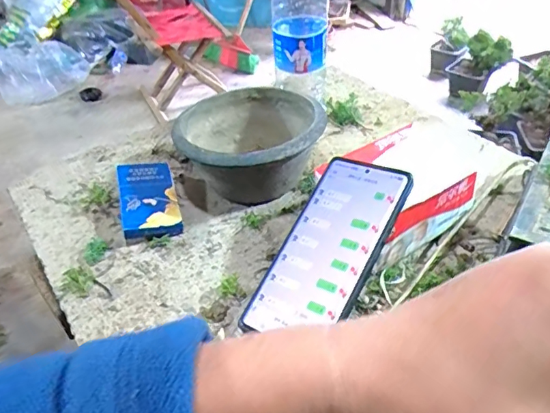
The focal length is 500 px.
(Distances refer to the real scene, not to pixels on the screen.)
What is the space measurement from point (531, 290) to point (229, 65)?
6.315 feet

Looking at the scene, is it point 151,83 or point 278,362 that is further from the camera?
point 151,83

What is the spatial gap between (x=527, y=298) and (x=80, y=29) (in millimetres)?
1900

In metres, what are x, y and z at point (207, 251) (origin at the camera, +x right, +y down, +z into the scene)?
(-0.063, 0.042, 0.468)

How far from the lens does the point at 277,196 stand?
1.685 feet

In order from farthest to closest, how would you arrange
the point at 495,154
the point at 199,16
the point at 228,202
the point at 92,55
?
the point at 92,55
the point at 199,16
the point at 495,154
the point at 228,202

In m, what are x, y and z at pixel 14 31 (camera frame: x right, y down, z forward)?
(-0.878, -0.588, 1.681)

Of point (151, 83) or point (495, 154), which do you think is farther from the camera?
point (151, 83)

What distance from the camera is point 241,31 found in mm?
1853

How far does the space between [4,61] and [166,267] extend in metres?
1.73

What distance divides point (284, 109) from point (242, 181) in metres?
0.12

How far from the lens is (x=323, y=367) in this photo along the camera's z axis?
17.1 cm

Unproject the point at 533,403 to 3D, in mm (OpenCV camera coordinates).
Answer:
(75, 57, 144)

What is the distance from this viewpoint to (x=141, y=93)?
188.8 centimetres

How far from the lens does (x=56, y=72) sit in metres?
1.86

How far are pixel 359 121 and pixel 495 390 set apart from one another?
0.50 m

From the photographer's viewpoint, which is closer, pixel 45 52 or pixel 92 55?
pixel 45 52

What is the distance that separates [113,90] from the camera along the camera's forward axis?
1888 mm

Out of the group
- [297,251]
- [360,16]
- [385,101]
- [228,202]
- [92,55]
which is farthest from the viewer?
[360,16]

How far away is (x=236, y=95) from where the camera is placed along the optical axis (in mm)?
561

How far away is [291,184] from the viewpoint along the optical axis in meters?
0.53

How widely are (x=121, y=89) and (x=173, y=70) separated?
9.80 inches

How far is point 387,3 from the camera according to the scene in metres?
2.29
